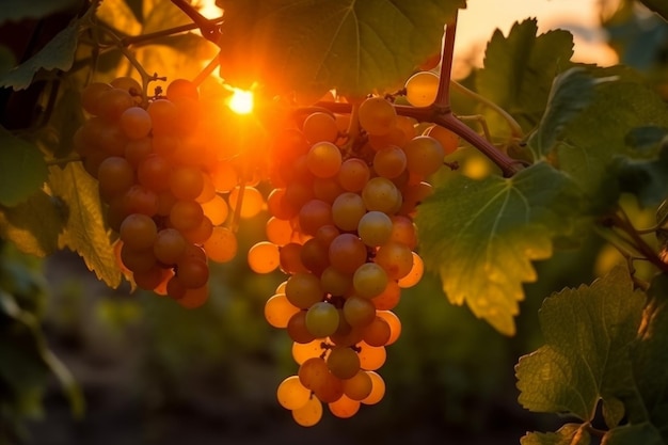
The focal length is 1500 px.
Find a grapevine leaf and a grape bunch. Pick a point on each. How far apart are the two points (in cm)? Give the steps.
Grapevine leaf: pixel (495, 236), depth ≈ 60.8 cm
Grape bunch: pixel (344, 251), depth ≈ 65.4 cm
Gap in the image plane ≈ 6.1 cm
Depth gap = 65.4 - 60.8 = 4.6 cm
Straight-line distance = √(gap in the image plane² + depth gap²) = √(6.1² + 4.6²) = 7.6 cm
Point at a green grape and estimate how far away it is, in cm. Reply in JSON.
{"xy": [381, 195], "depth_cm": 65.8}
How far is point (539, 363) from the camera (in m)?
0.702
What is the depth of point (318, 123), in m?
0.670
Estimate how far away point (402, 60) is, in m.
0.665
